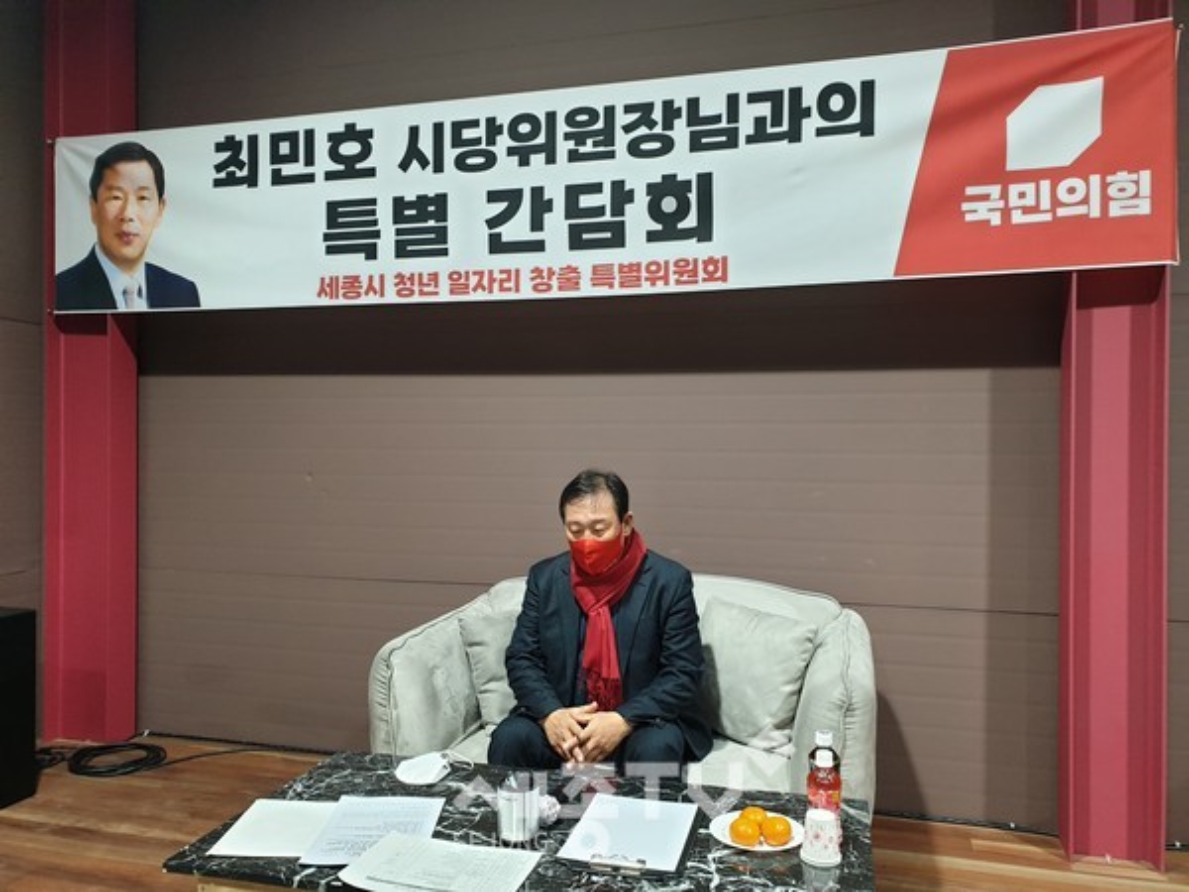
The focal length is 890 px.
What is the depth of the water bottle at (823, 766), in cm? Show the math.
Endpoints: (824, 729), (824, 809)
True size ≈ 14.8 cm
Size in the image = 809 - 729 = 80 px
Distance = focal length · true size / size in the image = 890 · 14.8 / 80 = 164.7 cm
